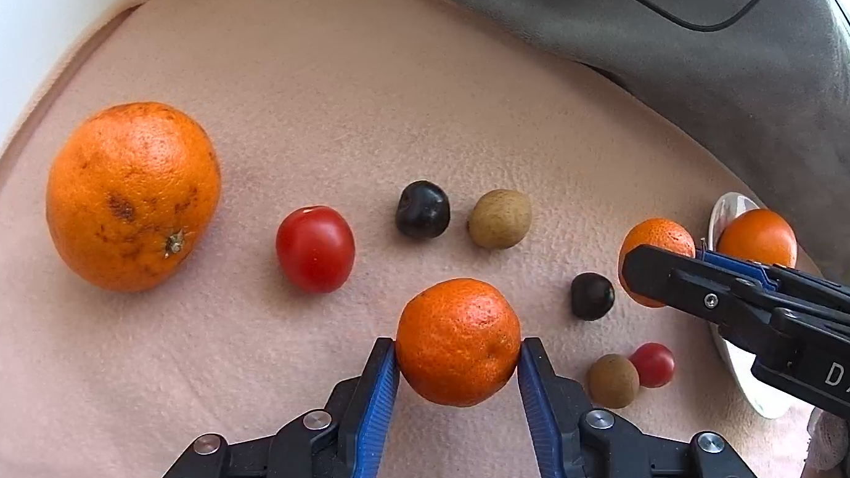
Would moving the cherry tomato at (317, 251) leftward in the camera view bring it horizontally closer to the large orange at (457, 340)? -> No
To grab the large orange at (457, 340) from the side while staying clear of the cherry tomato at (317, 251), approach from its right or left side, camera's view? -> Right
